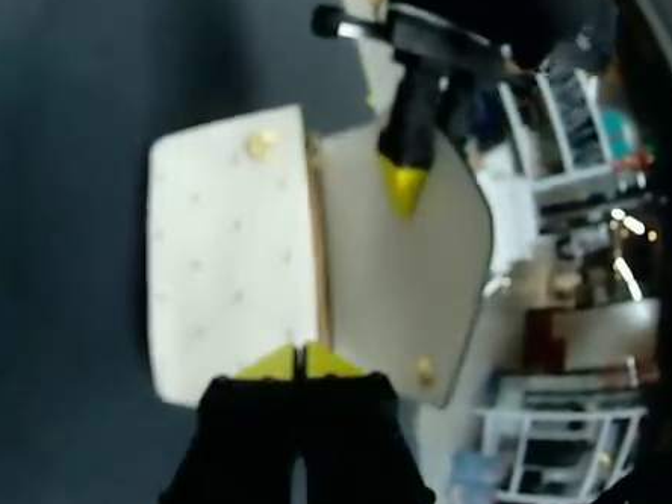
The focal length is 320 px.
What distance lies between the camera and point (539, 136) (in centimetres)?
210.6

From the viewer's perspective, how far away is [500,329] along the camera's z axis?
11.731ft

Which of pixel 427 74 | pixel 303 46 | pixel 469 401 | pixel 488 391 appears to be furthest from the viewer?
pixel 488 391

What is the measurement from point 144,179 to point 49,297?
132 mm

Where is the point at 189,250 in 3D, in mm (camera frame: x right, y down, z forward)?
(-101, 0, 208)

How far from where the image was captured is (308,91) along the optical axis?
39.9cm

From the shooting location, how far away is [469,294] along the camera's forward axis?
155 mm

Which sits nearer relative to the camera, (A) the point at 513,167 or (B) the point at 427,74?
(B) the point at 427,74

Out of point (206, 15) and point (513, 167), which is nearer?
point (206, 15)

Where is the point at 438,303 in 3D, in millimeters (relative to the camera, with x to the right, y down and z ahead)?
(58, 29, 174)

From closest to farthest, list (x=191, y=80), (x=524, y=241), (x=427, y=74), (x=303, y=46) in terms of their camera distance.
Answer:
(x=427, y=74)
(x=191, y=80)
(x=303, y=46)
(x=524, y=241)

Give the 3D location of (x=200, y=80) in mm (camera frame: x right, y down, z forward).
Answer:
(-139, -179, 281)

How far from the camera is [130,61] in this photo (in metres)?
0.223

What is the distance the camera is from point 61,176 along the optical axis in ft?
0.596

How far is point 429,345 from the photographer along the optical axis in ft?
0.587

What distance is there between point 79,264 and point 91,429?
0.460ft

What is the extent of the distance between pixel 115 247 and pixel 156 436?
0.563 ft

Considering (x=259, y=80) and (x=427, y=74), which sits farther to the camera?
(x=259, y=80)

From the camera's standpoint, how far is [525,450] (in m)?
2.609

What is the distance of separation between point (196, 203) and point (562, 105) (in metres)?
2.656

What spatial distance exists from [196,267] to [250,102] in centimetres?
21.8

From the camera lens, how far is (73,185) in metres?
0.190

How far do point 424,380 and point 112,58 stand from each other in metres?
0.370
